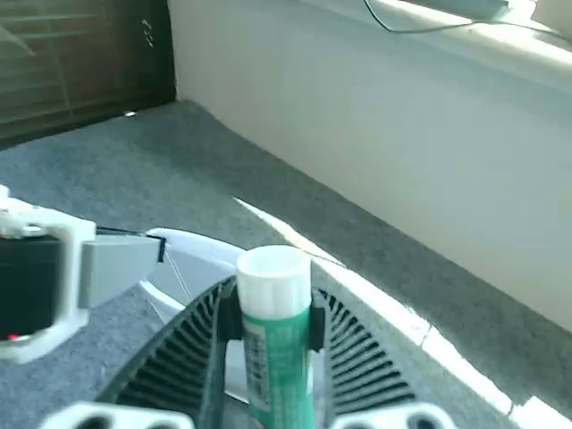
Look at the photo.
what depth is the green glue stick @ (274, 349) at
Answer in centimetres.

11.2

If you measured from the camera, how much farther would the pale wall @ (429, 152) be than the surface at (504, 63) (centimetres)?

12.6

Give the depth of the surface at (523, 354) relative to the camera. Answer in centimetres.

43.0

